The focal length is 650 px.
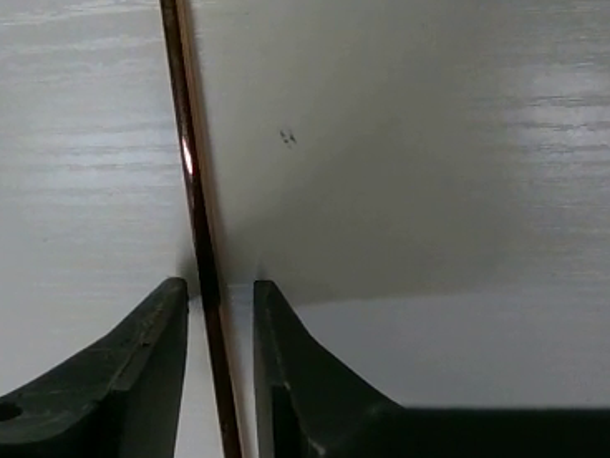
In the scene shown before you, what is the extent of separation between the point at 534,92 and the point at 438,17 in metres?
0.022

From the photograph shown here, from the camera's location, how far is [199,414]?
0.172 m

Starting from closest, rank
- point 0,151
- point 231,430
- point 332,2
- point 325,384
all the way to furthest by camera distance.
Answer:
point 325,384, point 332,2, point 0,151, point 231,430

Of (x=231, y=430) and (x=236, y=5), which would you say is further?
(x=231, y=430)

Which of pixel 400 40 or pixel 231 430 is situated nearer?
pixel 400 40

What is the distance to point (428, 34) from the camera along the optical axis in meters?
0.112

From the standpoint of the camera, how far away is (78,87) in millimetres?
122

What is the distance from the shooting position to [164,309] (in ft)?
0.395

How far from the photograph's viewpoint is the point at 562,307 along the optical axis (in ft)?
0.471

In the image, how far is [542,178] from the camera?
127 mm

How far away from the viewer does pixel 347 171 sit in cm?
12.9

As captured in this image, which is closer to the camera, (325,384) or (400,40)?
(325,384)

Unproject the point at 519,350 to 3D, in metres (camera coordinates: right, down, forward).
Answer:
(0.048, 0.027, 0.151)

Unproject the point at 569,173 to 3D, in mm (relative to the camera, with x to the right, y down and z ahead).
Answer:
(49, -10, 126)

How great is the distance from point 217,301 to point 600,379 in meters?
0.089

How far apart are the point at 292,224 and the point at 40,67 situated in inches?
2.33

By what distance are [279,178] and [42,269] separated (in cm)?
6.3

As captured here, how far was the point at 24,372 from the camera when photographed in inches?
6.66

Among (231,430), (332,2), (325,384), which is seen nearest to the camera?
(325,384)

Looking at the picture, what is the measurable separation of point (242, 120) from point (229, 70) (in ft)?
0.033

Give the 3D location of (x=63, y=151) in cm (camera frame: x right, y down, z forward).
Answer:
(-5.0, -1.6, 13.0)

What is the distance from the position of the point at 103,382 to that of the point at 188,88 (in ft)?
0.193

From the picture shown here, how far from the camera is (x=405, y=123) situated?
0.122 meters
